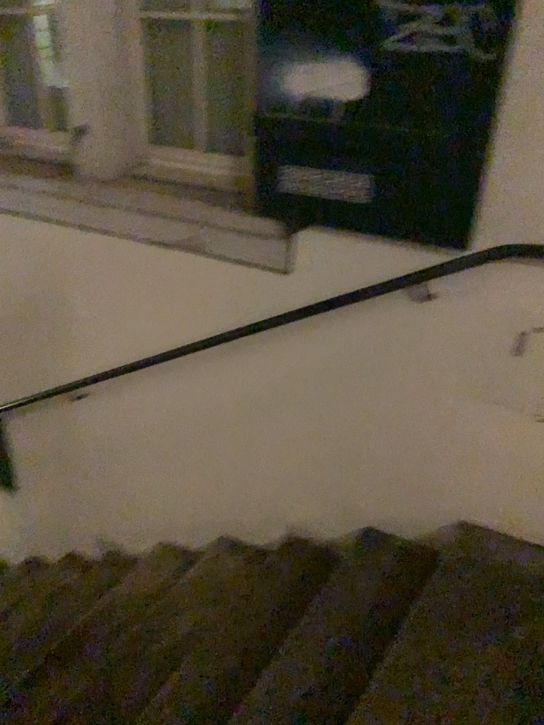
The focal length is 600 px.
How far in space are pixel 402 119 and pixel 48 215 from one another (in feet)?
4.22

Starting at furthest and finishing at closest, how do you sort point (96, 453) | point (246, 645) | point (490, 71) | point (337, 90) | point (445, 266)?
point (96, 453)
point (246, 645)
point (445, 266)
point (337, 90)
point (490, 71)

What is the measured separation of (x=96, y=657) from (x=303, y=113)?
6.33ft

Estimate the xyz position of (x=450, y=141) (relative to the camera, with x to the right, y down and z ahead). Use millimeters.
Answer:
(426, -506, 1426)

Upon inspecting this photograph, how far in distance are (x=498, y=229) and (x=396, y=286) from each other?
307 millimetres

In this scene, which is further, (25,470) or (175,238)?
(25,470)

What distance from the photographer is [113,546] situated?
277 cm

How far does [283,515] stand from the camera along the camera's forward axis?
223cm

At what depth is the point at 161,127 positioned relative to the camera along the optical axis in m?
2.11

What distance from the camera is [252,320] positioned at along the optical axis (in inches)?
76.8

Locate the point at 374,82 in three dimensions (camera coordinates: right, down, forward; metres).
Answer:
(0.25, -0.65, 1.43)

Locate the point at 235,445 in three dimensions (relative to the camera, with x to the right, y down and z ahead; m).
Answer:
(-0.13, 0.33, 2.20)

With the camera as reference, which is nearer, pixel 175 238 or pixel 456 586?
pixel 456 586

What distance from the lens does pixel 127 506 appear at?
2.64 m

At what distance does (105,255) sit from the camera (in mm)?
2121

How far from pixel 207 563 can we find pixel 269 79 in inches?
69.0

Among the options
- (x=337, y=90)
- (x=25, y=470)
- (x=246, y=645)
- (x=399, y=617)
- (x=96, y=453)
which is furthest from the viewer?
(x=25, y=470)

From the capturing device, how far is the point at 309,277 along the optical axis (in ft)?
5.88

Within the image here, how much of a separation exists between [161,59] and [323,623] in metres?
1.86

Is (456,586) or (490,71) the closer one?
(490,71)

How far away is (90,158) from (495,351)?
1.44 metres

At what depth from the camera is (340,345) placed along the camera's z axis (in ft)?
6.02

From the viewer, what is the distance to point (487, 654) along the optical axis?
148 cm
